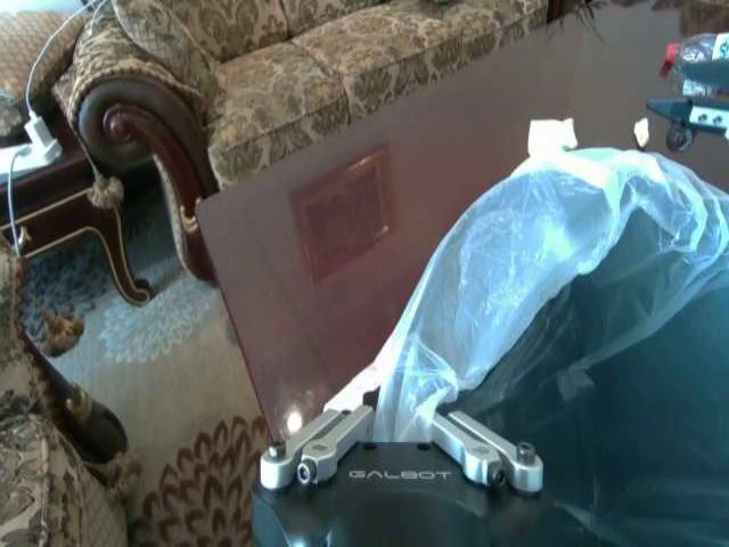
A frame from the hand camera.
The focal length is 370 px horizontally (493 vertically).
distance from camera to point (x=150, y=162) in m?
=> It's 1.24 m away.
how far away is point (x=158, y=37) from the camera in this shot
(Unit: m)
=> I'd say 1.20 m.
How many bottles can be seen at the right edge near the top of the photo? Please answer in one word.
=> One
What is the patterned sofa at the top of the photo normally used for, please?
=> A sofa is normally used for sitting or relaxing on.
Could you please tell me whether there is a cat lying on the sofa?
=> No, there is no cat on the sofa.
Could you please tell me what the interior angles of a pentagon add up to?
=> The interior angles of a pentagon add up to 540 degrees.
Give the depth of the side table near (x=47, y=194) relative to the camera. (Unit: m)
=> The depth is 1.18 m.
